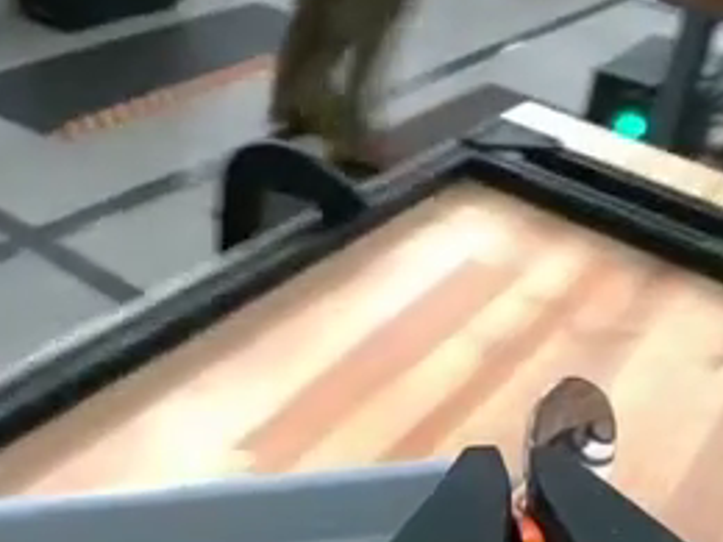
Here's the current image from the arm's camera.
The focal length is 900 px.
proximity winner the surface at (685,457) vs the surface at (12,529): the surface at (12,529)
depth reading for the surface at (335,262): 558mm
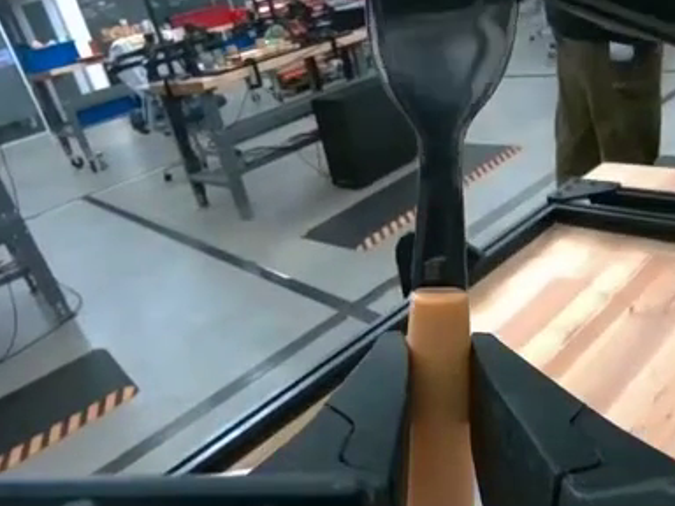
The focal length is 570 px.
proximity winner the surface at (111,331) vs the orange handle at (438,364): the orange handle at (438,364)
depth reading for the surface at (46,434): 2050mm
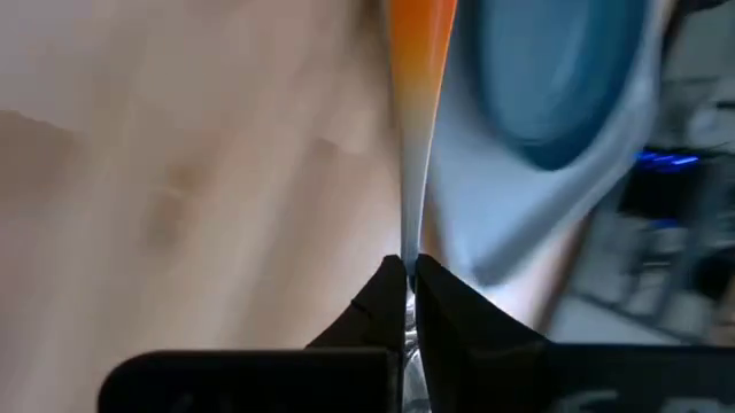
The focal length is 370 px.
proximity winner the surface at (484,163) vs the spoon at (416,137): the spoon at (416,137)
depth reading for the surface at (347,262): 262mm
